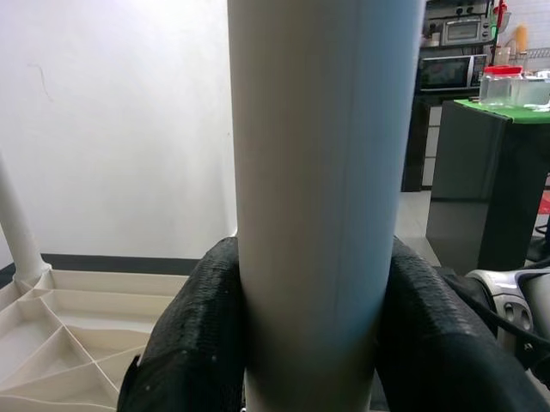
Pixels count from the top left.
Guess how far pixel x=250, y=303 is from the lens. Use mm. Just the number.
69

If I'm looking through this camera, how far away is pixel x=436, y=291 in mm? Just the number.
64

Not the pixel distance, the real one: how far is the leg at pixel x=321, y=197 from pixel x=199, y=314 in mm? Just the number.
29

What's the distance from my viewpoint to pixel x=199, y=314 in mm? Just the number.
60

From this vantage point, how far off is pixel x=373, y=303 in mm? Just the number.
66

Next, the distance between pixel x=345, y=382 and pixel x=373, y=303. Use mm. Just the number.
19

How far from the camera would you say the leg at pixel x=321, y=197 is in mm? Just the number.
56

